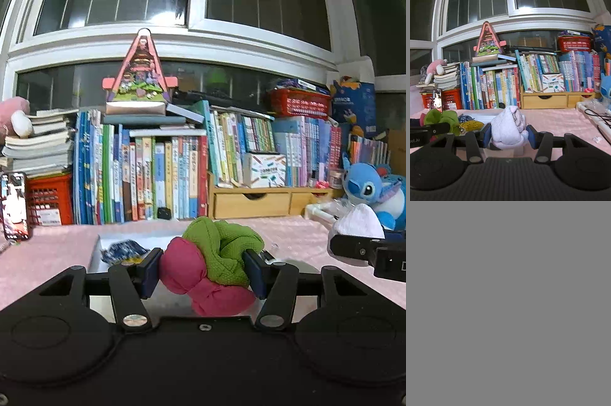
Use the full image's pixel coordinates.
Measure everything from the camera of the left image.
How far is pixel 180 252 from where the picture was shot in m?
0.126

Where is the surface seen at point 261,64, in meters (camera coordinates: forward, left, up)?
(0.711, -0.210, 0.491)

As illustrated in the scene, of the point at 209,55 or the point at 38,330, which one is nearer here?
the point at 38,330

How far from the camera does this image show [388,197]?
1.759ft

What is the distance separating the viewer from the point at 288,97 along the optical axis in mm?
644

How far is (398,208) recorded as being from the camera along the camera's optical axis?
20.16 inches

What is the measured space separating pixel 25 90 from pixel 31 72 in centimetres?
7.9

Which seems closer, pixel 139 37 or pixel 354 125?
pixel 139 37

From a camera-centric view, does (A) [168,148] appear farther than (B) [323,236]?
Yes

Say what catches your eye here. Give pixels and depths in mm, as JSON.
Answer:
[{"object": "pink table cover", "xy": [35, 259], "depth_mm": 355}]

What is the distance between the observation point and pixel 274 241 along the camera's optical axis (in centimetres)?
50.6

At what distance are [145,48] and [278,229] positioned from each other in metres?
0.616

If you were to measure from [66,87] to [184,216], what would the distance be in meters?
0.644

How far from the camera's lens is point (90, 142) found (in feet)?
1.626

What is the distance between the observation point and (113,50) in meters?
0.597

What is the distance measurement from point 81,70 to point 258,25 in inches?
28.46

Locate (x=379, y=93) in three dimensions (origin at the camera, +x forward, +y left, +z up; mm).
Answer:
(678, -727, 447)

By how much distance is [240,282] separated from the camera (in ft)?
0.409
